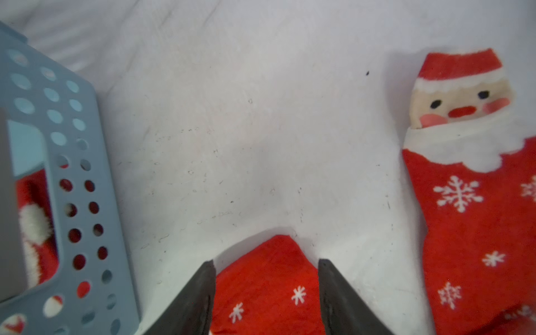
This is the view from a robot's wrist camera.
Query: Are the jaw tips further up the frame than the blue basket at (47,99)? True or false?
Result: false
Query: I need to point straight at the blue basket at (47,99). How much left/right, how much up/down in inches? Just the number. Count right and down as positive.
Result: [-5.4, -2.7]
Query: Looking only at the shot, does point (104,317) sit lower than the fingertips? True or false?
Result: true
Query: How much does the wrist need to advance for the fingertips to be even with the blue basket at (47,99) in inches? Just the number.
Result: 2.3
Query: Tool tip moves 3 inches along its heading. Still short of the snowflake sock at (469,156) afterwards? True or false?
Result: false
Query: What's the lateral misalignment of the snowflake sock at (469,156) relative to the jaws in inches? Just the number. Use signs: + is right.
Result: 5.7
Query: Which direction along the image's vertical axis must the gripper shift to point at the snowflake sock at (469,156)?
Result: up
